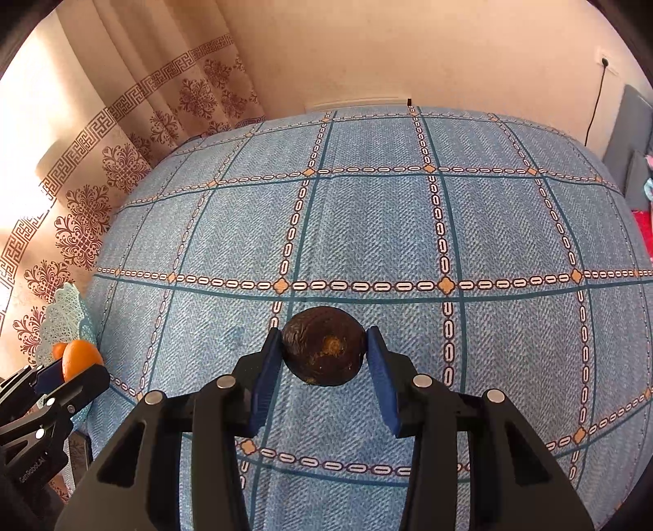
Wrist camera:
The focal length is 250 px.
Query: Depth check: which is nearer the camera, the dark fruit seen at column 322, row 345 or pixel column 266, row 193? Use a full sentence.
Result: In the comparison between the dark fruit seen at column 322, row 345 and pixel column 266, row 193, the closer to the camera is the dark fruit seen at column 322, row 345.
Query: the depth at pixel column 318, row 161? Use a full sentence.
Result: Pixel column 318, row 161 lies at roughly 262 mm from the camera.
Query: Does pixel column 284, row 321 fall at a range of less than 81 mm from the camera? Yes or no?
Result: No.
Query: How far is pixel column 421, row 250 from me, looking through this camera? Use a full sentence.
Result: Measured from the camera, pixel column 421, row 250 is 182 mm away.
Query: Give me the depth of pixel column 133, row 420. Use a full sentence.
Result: From the viewpoint of this photo, pixel column 133, row 420 is 49 mm away.
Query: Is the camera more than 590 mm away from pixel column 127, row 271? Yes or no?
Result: No.
